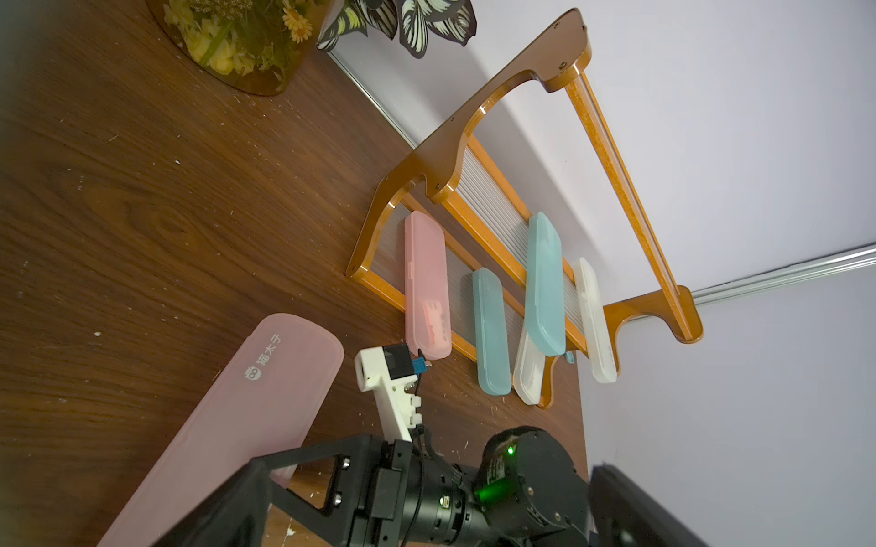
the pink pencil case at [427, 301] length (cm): 21.8
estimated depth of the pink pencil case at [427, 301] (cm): 43.8
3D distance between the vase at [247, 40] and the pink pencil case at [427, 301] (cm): 33.5
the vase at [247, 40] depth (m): 0.320
